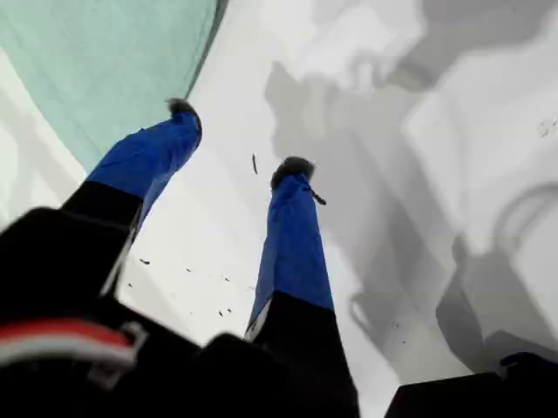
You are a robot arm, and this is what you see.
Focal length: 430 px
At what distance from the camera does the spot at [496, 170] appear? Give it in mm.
about 178 mm

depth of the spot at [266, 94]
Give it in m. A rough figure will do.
about 0.22 m

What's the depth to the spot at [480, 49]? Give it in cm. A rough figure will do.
about 16 cm

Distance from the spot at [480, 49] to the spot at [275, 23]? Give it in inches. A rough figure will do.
about 4 in

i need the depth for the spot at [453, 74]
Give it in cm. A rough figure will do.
about 17 cm

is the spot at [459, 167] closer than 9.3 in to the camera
yes

